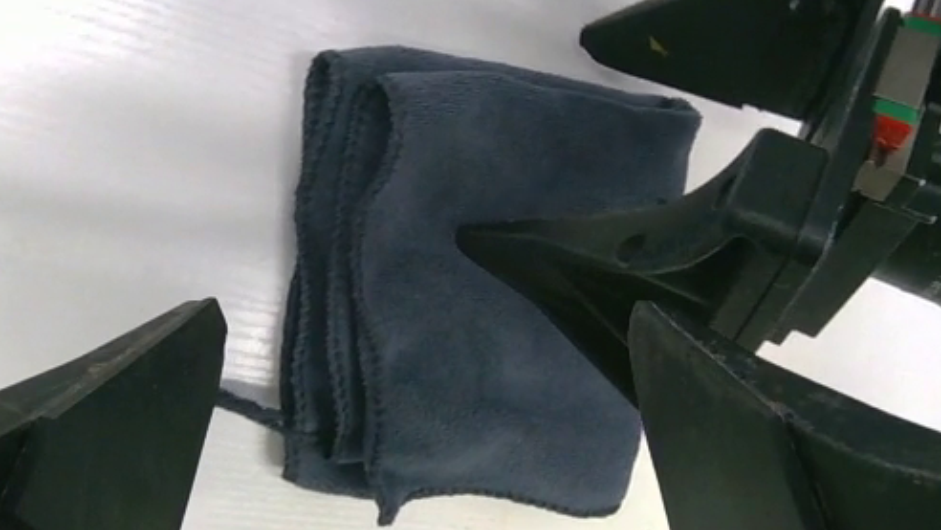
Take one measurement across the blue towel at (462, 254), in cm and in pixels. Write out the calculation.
Actual span ≈ 15.1 cm
Edge pixels: (413, 498), (501, 65)
Span in pixels = sqrt((501 - 413)^2 + (498 - 65)^2) = 442 px
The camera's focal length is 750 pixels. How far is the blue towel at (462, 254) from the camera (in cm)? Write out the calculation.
Distance = focal length * actual span / span in pixels = 750 * 15.1 / 442 = 25.6 cm
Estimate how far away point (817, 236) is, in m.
0.135
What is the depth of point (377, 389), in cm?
24.2
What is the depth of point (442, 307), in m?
0.249
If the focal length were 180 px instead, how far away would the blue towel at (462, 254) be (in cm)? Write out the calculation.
Distance = focal length * actual span / span in pixels = 180 * 15.1 / 442 = 6.1 cm
